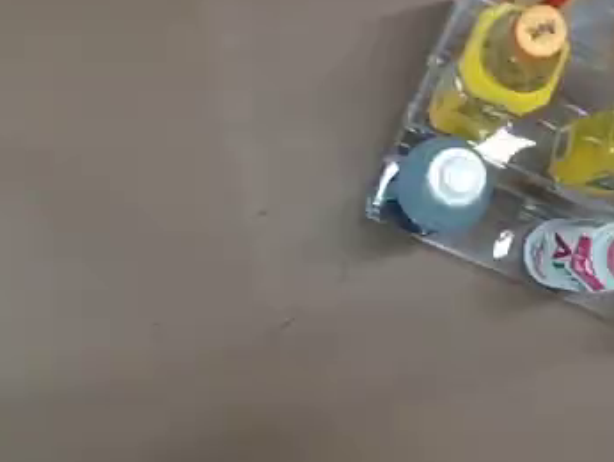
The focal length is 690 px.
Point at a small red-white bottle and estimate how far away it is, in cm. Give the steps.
Location: (588, 256)
Edges: (596, 221), (596, 292)
Size in pixels = 292 − 221 = 71 px
Real size ≈ 5.6 cm
Distance from the camera = focal length × real size ÷ size in pixels = 690 × 5.6 ÷ 71 = 54.4 cm
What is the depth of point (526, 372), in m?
0.691
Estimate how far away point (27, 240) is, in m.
0.683
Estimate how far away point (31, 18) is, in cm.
67.7
